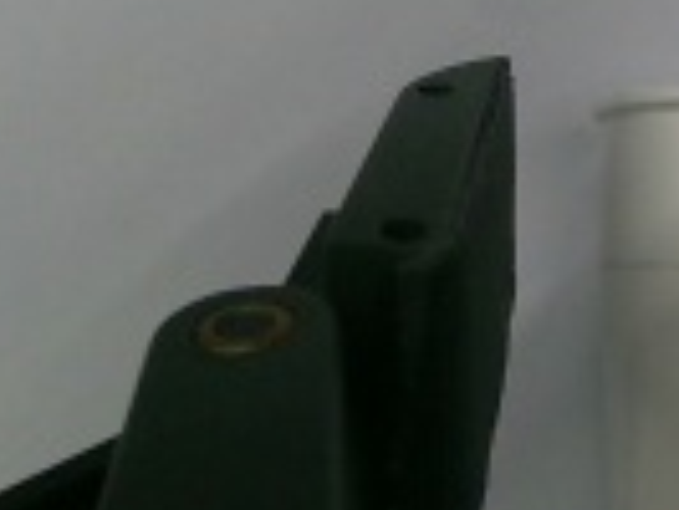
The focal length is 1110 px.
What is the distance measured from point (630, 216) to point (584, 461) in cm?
3.5

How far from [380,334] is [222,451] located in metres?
0.016

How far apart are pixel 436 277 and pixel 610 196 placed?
0.150 feet

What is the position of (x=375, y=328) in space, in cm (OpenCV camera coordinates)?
(0.3, 0.5, 7.8)

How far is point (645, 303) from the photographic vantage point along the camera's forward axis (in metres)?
0.110

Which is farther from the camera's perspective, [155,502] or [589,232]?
[589,232]

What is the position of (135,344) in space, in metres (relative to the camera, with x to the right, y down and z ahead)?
(-0.024, 0.011, 0.148)

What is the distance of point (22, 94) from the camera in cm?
15.5

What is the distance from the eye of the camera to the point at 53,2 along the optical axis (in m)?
0.155

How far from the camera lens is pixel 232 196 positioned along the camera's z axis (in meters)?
0.146

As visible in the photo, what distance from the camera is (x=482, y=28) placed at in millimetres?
138

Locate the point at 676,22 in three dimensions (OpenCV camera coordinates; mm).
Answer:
(41, -29, 131)

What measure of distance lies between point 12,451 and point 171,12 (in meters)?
0.057

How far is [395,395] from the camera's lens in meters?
0.078

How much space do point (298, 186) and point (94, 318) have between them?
30mm

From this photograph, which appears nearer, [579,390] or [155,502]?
[155,502]

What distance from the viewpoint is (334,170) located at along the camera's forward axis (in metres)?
0.143

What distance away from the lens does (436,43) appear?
0.459 ft

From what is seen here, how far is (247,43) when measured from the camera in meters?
0.147
